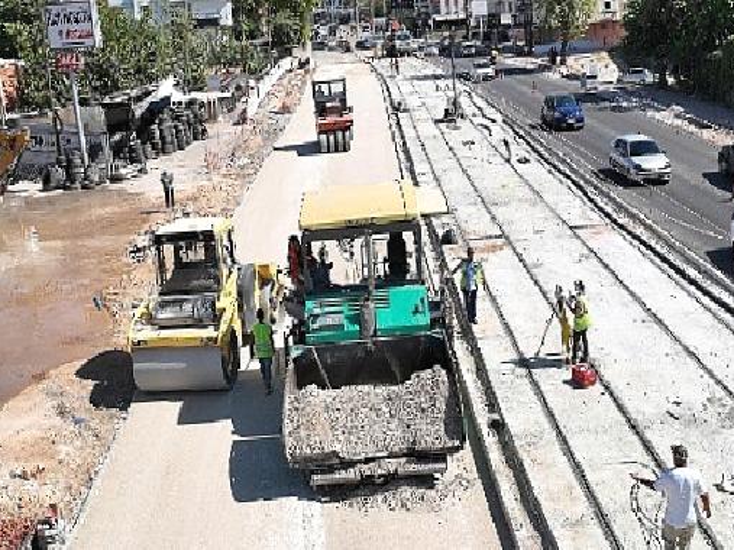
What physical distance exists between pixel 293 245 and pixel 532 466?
5.43m

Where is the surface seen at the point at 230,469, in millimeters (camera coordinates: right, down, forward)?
(-1872, 2679, 14115)

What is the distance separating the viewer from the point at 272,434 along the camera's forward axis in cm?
1513

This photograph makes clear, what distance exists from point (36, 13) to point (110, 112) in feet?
70.1

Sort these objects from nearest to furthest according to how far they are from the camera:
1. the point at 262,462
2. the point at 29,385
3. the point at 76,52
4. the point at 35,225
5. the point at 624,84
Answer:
the point at 262,462 < the point at 29,385 < the point at 35,225 < the point at 76,52 < the point at 624,84

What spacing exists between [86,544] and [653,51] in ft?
172

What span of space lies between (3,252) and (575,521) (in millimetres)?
22913

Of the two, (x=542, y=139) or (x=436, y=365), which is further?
(x=542, y=139)

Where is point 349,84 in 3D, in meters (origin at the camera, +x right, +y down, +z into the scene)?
(-1.26, -13.80, 74.12)

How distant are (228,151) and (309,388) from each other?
33621mm

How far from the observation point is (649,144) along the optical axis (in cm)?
3275

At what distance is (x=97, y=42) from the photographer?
131 ft

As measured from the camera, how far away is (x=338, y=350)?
1482 centimetres

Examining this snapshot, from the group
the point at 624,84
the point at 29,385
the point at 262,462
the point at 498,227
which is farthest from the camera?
the point at 624,84

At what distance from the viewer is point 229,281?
18177 millimetres

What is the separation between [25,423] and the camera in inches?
646

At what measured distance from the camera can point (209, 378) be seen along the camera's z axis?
1657cm

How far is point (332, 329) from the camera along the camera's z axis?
1496 centimetres

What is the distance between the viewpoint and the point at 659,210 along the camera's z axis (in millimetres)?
28689

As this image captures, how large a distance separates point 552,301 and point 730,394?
5610 mm

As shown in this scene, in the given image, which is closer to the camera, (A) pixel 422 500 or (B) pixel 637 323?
(A) pixel 422 500

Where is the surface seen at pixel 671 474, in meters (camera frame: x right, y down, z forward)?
(3.00, 1.97, 10.03)
